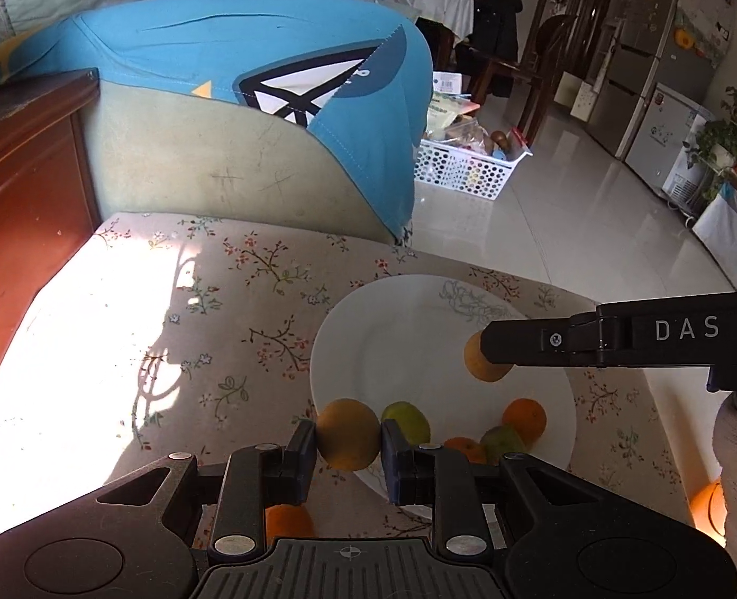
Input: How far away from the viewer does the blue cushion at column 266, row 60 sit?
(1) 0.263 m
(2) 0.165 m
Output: 1
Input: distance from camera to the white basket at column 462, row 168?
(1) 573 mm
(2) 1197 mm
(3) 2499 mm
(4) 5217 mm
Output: 2
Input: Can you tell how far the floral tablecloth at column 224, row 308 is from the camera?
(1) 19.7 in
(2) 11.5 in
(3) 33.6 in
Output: 2
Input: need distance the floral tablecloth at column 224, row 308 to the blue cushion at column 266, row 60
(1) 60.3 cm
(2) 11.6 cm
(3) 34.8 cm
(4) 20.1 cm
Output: 4
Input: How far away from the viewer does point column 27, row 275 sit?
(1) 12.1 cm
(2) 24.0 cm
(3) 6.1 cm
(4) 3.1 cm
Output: 2
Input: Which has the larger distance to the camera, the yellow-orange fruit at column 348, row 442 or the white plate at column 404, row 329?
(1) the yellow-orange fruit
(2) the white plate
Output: 2
